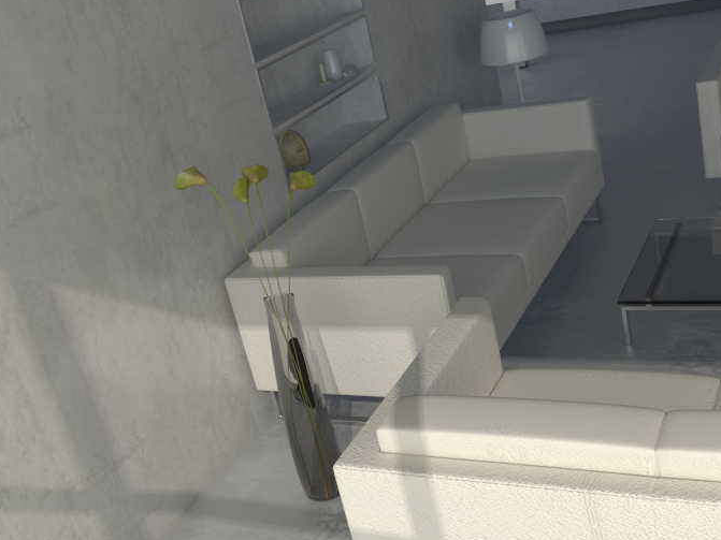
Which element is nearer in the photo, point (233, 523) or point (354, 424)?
point (233, 523)

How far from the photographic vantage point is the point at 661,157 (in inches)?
202

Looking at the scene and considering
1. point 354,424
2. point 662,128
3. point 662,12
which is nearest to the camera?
point 354,424

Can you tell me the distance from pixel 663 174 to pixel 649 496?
345 centimetres

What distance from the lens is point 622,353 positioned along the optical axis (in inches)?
131

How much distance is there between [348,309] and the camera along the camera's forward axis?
3.02m

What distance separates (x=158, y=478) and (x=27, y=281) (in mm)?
796

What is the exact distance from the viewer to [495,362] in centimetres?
262

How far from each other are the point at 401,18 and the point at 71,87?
7.25 feet

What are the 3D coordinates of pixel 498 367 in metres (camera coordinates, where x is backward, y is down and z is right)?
(-2.63, 0.27, 0.38)

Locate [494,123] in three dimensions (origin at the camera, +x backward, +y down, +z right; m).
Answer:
(-4.47, -0.68, 0.63)

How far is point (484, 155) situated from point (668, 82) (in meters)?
2.53

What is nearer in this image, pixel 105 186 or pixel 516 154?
pixel 105 186

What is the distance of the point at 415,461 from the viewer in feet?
6.42

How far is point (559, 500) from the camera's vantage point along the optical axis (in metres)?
1.79

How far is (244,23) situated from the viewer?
11.1 ft

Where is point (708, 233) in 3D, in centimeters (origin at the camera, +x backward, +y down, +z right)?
(-363, -14, 131)

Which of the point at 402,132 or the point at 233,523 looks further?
the point at 402,132

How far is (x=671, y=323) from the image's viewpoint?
3.45 meters

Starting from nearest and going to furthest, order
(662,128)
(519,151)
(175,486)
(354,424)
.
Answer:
(175,486) < (354,424) < (519,151) < (662,128)

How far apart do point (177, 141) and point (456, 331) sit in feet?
3.83

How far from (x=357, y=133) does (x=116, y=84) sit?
159cm

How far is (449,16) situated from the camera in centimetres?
500
